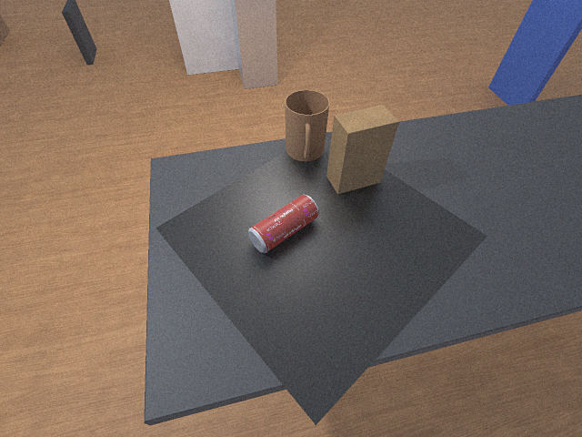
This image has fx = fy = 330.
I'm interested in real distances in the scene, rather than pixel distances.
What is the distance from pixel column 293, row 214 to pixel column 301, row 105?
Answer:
29.2cm
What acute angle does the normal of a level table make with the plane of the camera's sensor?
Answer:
52°
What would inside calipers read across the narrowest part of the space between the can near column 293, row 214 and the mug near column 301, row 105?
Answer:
10.7cm
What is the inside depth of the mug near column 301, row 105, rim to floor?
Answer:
11.9cm
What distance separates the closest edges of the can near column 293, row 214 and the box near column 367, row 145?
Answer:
8.1cm
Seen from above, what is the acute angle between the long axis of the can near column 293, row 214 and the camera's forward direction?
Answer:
49°
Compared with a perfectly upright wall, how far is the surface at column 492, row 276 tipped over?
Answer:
90°
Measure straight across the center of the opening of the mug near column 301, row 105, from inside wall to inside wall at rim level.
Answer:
9.0cm
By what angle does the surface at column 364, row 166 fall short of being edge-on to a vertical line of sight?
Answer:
0°
